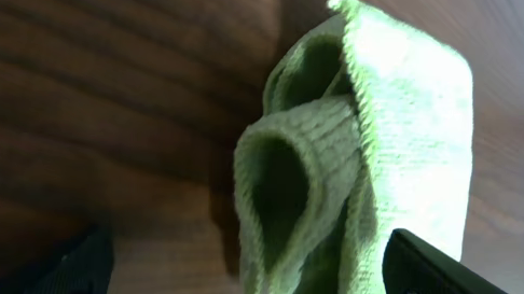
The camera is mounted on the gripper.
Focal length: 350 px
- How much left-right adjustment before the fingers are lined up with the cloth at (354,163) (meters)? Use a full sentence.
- The left/right gap between the gripper fingers and the cloth at (354,163) measures 0.031 meters to the right.
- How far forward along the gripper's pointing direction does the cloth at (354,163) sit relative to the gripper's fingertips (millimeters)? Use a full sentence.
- Counting only the direction the gripper points, the cloth at (354,163) is ahead of the jaw tips by 10 millimeters.
